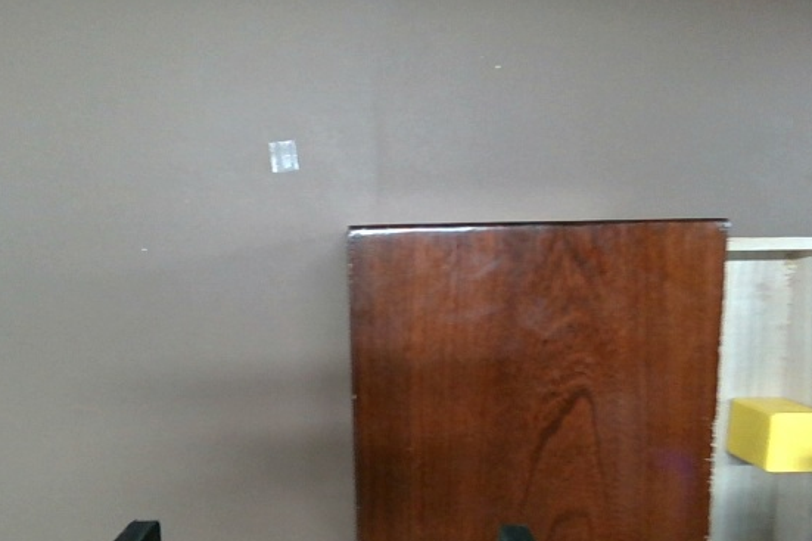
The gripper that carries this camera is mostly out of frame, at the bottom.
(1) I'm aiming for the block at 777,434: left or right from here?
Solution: right
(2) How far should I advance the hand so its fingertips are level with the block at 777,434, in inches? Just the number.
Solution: 11.2
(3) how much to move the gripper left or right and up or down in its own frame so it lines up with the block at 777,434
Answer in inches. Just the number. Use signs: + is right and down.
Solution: [13.3, 2.1]
